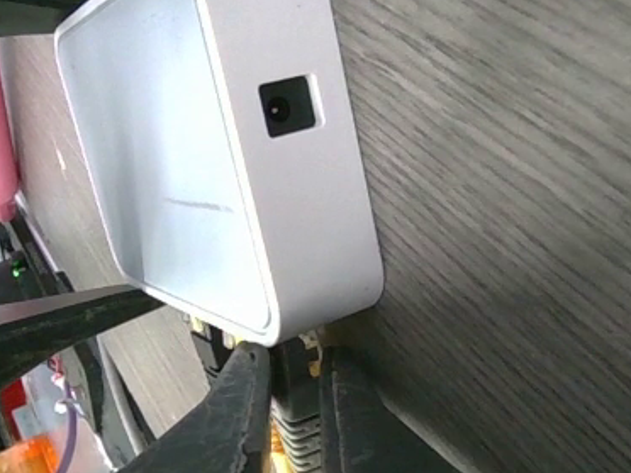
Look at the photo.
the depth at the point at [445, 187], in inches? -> 4.3 in or so.
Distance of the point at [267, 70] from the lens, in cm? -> About 11.6 cm from the camera.
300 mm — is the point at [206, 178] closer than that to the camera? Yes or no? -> yes
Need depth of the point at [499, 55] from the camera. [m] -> 0.093 m, roughly.
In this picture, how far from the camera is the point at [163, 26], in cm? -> 12.8 cm.
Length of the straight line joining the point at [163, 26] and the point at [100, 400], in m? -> I get 0.342 m.
